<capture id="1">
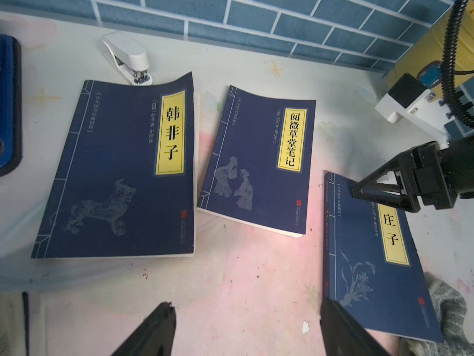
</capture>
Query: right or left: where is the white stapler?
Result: left
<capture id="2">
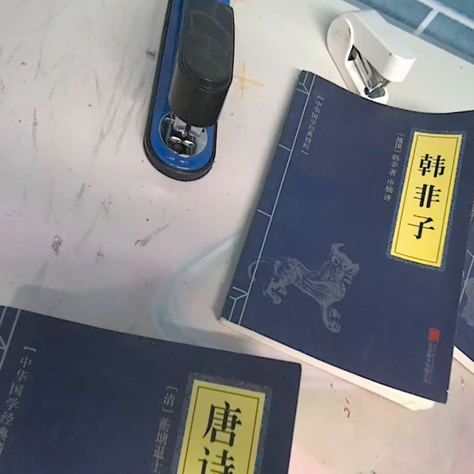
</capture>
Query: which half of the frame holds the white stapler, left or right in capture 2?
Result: right
